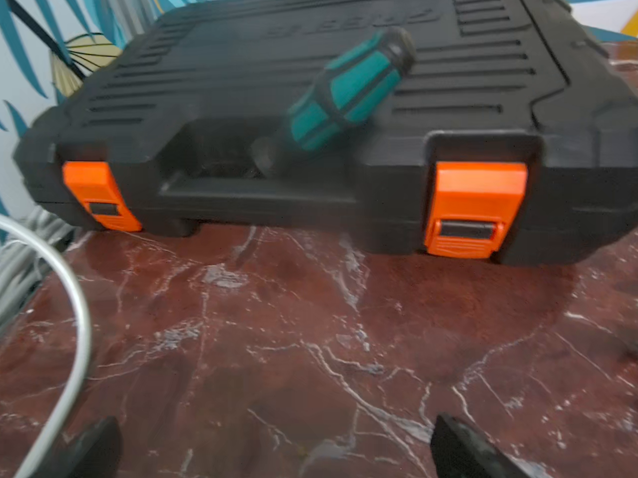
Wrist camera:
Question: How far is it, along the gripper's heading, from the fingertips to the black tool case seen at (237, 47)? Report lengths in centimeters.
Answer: 24.2

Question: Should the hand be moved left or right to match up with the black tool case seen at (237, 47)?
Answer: left

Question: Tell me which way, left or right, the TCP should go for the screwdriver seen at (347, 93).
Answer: right

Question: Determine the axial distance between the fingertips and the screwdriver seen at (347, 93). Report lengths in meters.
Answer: 0.100

